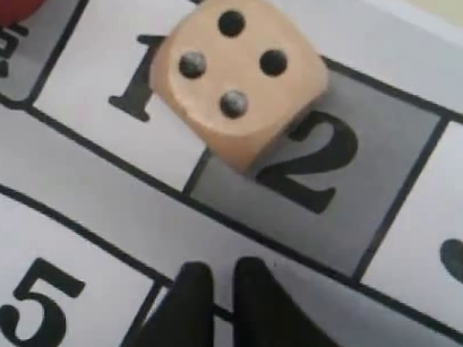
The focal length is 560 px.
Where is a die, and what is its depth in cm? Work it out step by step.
Location: (238, 76)
Endpoints: (183, 19), (289, 124)
Size in pixels = sqrt((289 - 183)^2 + (124 - 19)^2) = 149 px
Physical size ≈ 3.1 cm
Distance from the camera = focal length * physical size / size in pixels = 560 * 3.1 / 149 = 11.7 cm
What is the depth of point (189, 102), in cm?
11.4
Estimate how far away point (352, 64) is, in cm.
13.6
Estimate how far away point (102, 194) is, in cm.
14.4
